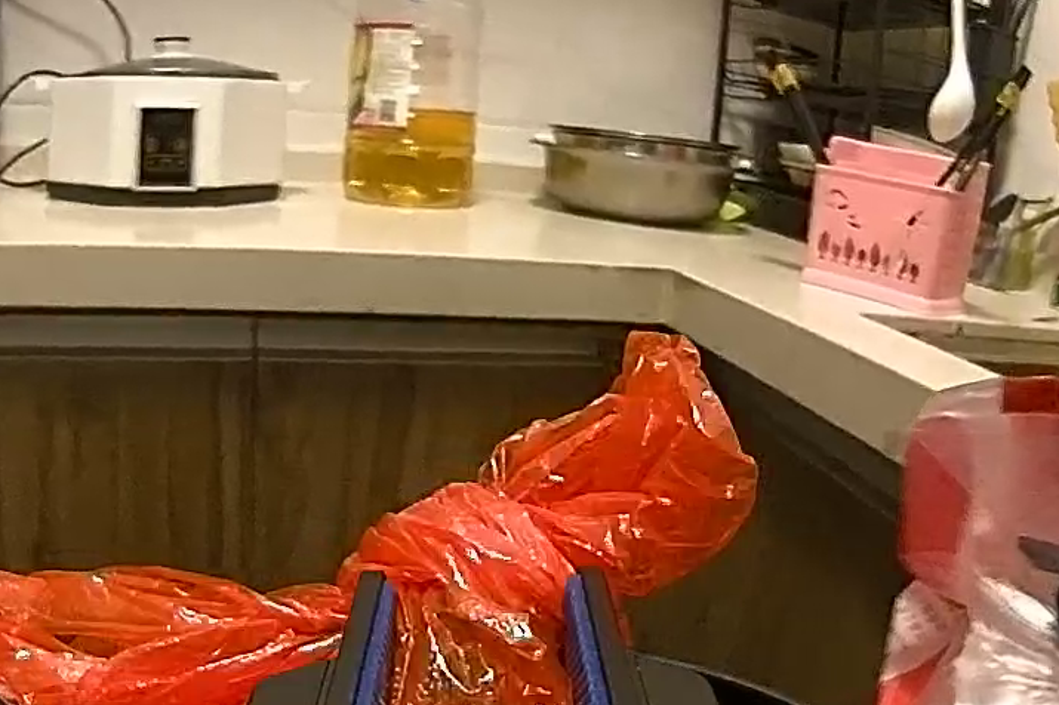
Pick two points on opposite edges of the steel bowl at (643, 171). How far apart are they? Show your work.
Physical span ≈ 23.7 cm
Edges: (544, 167), (728, 189)
Apparent span = √((728 − 544)² + (189 − 167)²) = 185 px
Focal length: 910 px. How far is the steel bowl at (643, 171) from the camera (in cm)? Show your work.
Distance from the camera = focal length × physical span / apparent span = 910 × 23.7 / 185 = 116.6 cm
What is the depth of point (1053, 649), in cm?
12.0
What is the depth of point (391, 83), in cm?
98.6
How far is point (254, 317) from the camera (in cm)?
69.7
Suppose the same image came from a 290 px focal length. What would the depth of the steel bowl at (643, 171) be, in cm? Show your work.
Distance from the camera = focal length × physical span / apparent span = 290 × 23.7 / 185 = 37.2 cm
